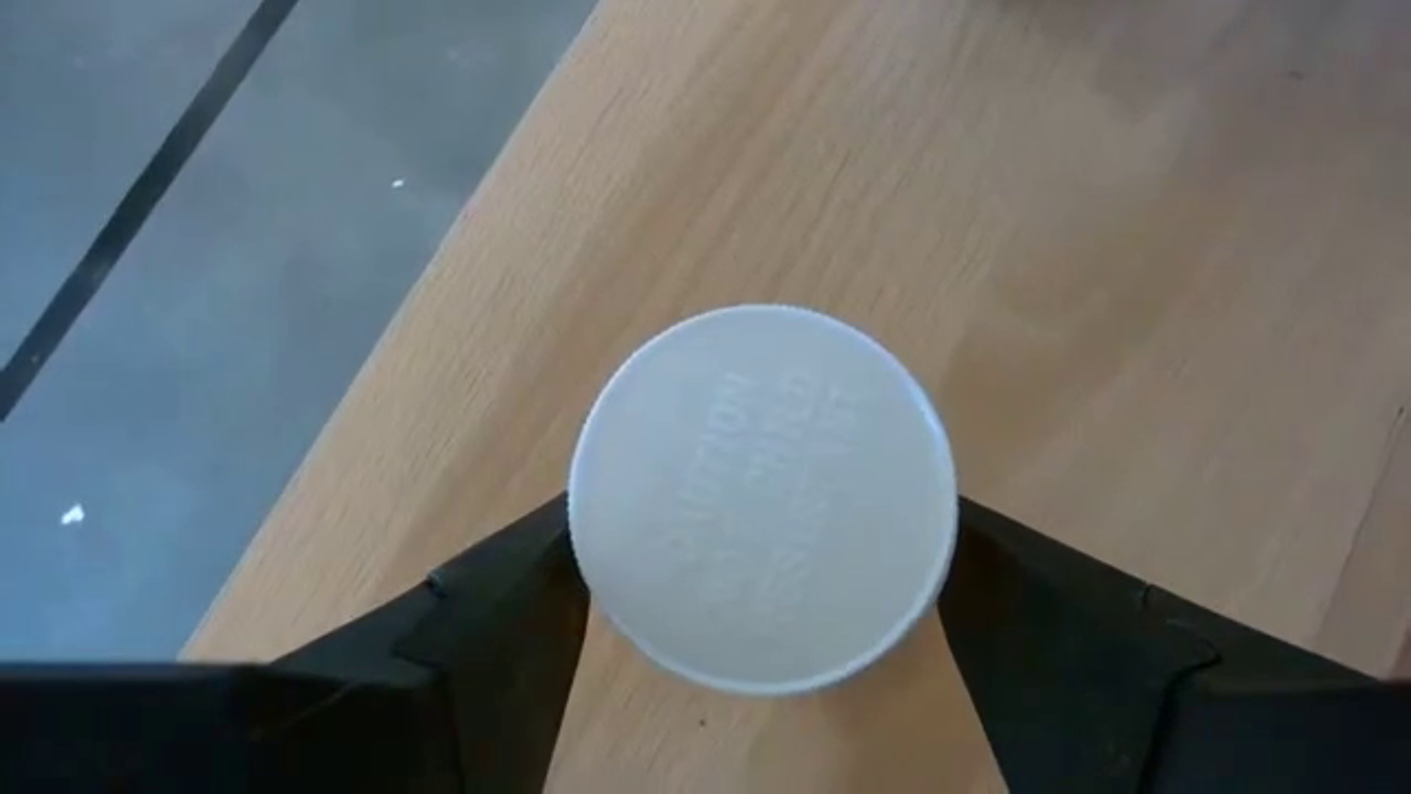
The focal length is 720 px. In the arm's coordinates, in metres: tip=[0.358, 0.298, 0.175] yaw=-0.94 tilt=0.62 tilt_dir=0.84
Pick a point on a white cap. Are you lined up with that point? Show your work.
White cap: at (761, 475)
Going straight down, the gripper lands at: (776, 527)
Gap right in the picture ≈ 0.001 m
Gap up in the picture ≈ 0.003 m
Picture right, in the arm's axes = (cos(yaw), sin(yaw)) = (cos(-0.94), sin(-0.94)) = (0.590, -0.808)
Picture up, in the arm's axes = (-sin(yaw), cos(yaw)) = (0.808, 0.590)
Move = gap right × picture right + gap up × picture up = 0.001 × (0.590, -0.808) + 0.003 × (0.808, 0.590) = (0.003, 0.001) m
Goal = tip + move = (0.358, 0.298) + (0.003, 0.001) = (0.361, 0.299) m
Length of the move = √(0.003² + 0.001²) = 0.003 m
Lined up (within 0.02 m)? 0.003 < 0.02, so yes
